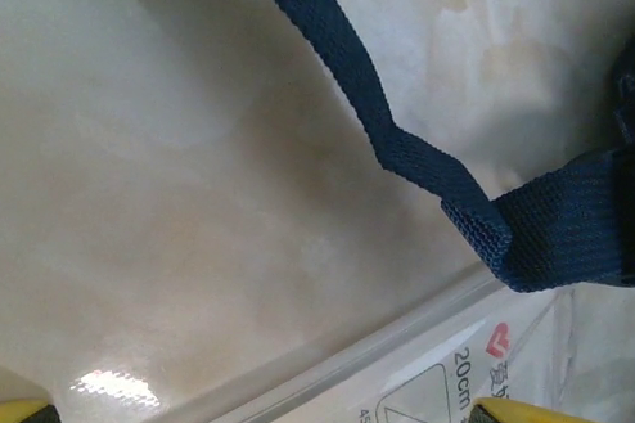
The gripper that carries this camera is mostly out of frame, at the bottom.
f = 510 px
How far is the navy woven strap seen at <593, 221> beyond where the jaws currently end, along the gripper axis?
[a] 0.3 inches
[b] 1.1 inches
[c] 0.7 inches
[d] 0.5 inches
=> [b] 1.1 inches
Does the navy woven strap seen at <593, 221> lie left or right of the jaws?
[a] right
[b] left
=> [a] right
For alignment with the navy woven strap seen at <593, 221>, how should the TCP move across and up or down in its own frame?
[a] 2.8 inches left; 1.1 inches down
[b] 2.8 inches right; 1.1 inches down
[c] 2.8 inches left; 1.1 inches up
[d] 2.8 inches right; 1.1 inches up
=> [d] 2.8 inches right; 1.1 inches up
